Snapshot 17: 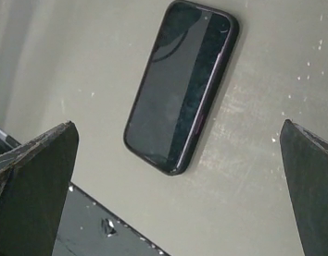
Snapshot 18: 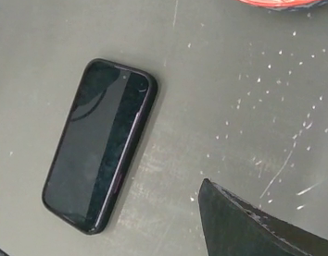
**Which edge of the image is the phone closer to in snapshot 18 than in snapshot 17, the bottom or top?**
Bottom.

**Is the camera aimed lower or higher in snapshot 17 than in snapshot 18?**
Lower.

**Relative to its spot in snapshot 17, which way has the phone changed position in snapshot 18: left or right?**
Left.

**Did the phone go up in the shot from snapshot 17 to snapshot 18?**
No.

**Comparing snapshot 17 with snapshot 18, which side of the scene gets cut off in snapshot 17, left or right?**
Right.

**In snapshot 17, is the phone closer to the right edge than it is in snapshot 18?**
Yes.

